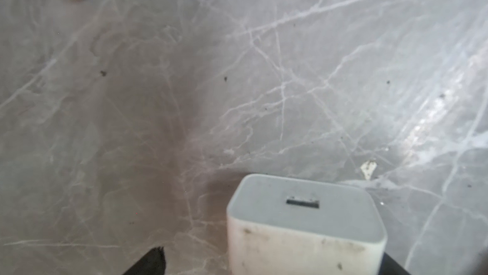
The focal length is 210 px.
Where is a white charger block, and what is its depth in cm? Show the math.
Location: (307, 233)
Opposite edges: (228, 252), (383, 252)
Apparent span = 383 - 228 = 155 px
True span ≈ 5.1 cm
Depth = focal length * true span / apparent span = 210 * 5.1 / 155 = 6.9 cm
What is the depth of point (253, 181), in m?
0.092
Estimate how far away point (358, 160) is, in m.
0.087
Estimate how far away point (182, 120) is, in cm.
9.8
